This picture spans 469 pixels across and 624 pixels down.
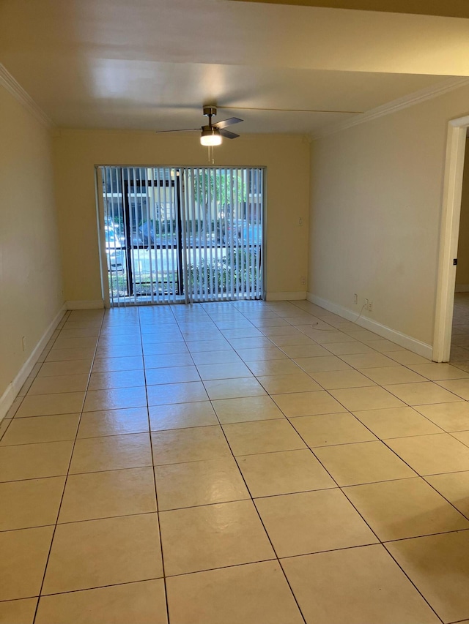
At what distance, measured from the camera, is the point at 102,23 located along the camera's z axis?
2291 mm

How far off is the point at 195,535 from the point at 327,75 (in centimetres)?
361

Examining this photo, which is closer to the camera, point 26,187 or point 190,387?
point 190,387

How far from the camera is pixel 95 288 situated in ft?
22.8

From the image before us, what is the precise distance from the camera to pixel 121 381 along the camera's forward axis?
397cm

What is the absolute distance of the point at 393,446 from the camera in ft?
9.31

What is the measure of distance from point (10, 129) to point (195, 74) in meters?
1.63

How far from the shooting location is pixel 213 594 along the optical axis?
1.76 meters

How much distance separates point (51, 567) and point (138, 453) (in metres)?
0.93

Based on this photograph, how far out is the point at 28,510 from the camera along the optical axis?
7.39 feet

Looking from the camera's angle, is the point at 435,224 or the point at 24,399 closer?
the point at 24,399

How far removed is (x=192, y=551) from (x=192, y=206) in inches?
226

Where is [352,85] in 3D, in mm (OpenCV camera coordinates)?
(1052, -2020, 4227)

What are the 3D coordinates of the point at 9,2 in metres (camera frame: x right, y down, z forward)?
(-0.96, -1.32, 2.03)

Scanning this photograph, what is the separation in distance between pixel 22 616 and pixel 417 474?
194cm

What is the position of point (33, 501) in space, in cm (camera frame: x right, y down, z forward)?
(-98, 93, 232)

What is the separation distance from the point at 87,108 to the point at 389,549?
499cm

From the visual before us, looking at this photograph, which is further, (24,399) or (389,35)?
(24,399)

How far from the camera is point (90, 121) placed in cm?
579

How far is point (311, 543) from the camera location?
6.64ft

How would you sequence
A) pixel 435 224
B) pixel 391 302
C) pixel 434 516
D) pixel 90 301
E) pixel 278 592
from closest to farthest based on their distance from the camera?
pixel 278 592, pixel 434 516, pixel 435 224, pixel 391 302, pixel 90 301

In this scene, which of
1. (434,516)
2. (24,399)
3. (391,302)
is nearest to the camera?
(434,516)

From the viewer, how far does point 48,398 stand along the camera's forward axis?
362 centimetres
